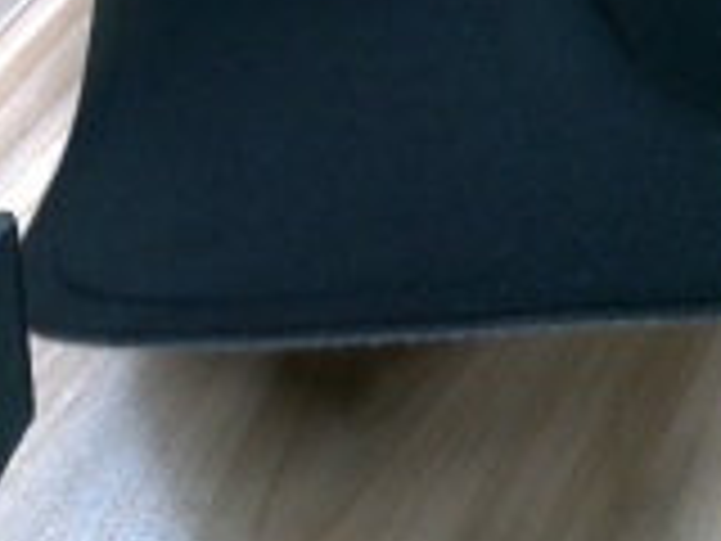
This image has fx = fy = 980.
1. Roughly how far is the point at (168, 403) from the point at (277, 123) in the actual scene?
6.2 centimetres
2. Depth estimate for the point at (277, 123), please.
13.9 centimetres
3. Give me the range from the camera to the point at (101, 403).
17.8 centimetres
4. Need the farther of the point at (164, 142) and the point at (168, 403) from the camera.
the point at (168, 403)
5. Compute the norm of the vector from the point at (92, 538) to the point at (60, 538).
0.6 centimetres
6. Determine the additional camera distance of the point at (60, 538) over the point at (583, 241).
6.3 centimetres
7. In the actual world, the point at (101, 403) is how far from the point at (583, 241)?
10.7 centimetres
